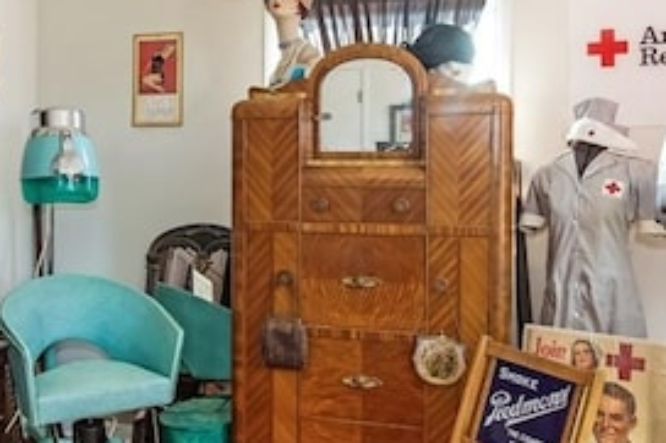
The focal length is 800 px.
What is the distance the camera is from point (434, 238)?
114 inches

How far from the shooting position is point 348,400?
298 cm

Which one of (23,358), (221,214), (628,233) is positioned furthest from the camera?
(221,214)

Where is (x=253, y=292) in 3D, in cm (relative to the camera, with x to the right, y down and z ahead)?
(-31, 27, 305)

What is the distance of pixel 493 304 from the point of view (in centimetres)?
285

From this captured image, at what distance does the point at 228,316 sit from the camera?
344cm

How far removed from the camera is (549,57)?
3.45m

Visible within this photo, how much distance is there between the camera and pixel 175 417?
3.21 metres

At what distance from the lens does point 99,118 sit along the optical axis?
3929mm

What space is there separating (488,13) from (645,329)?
1455 mm

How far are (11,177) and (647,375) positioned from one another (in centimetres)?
292

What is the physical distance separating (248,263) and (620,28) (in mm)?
1804

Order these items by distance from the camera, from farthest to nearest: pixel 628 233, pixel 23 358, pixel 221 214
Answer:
pixel 221 214, pixel 628 233, pixel 23 358

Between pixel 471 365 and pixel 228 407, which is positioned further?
pixel 228 407

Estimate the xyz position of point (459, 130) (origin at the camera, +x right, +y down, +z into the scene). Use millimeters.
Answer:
(437, -321, 2859)

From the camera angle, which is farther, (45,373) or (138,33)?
(138,33)

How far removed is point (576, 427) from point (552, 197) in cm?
111

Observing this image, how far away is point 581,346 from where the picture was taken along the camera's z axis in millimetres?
2895

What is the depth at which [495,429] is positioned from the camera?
254cm

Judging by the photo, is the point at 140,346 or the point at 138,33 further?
the point at 138,33

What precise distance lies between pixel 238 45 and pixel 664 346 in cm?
223

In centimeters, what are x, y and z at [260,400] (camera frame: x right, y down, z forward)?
(-28, 69, 305)

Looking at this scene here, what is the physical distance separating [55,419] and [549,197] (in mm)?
2034
